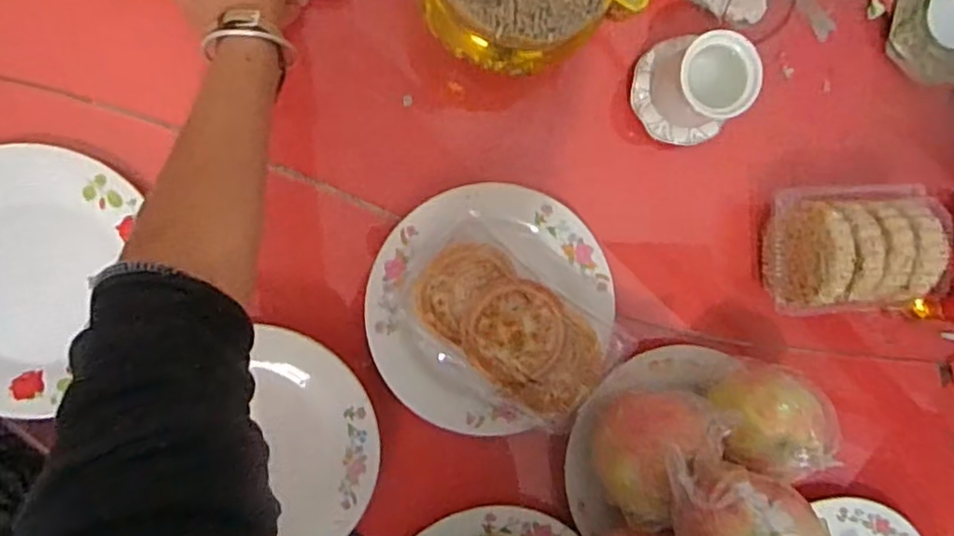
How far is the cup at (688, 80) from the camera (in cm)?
52.7
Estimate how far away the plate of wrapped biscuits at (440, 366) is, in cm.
50.8
